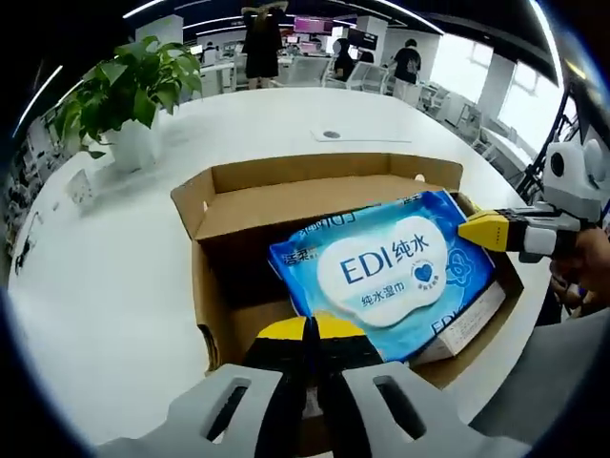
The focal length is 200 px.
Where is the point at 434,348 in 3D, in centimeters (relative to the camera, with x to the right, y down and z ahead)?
(10.5, 10.4, 12.6)

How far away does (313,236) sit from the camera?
0.488 ft

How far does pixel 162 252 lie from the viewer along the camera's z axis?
212mm

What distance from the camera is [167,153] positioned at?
36.6 cm

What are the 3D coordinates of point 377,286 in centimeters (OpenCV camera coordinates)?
(4.6, 4.1, 13.0)

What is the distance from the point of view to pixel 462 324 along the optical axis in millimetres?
124

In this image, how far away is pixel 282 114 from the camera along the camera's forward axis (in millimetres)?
523

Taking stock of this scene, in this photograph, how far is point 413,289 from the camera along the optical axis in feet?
0.413

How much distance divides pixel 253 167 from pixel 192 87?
31.0cm

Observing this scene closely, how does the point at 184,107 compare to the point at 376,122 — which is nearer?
the point at 376,122

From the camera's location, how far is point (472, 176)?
0.430 m

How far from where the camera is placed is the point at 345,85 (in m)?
2.293

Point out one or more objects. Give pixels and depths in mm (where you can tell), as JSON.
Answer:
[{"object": "open shoe box", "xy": [217, 196], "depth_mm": 244}, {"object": "white table", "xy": [105, 286]}, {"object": "potted plant", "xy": [129, 105]}, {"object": "wet-wipe pack", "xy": [386, 272], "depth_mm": 134}]

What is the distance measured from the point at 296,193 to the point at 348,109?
0.560m

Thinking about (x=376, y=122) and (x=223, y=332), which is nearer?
(x=223, y=332)

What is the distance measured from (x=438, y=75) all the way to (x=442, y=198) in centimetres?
592.1

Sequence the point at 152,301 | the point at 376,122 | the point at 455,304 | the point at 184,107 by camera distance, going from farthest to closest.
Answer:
the point at 184,107
the point at 376,122
the point at 152,301
the point at 455,304

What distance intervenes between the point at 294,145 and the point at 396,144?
271 mm
